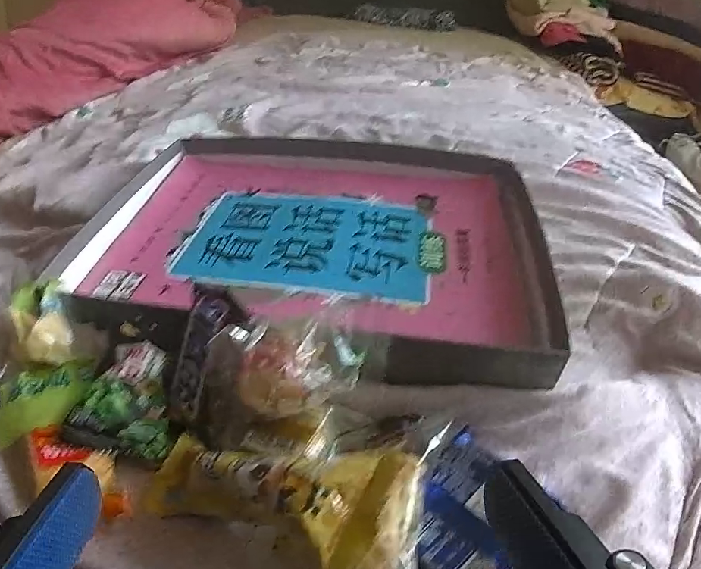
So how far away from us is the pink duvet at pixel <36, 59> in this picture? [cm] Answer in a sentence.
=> Looking through the camera, the pink duvet at pixel <36, 59> is about 59 centimeters away.
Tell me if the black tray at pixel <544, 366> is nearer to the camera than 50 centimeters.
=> Yes
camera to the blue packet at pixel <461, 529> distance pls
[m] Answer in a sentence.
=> The blue packet at pixel <461, 529> sits 0.15 meters from the camera.
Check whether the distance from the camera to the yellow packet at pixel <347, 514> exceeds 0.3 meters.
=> No
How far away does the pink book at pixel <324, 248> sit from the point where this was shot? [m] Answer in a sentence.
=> The pink book at pixel <324, 248> has a depth from the camera of 0.31 meters.
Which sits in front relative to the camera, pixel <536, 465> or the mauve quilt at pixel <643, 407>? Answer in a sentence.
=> The nearer to the camera, of pixel <536, 465> and the mauve quilt at pixel <643, 407>, is pixel <536, 465>.
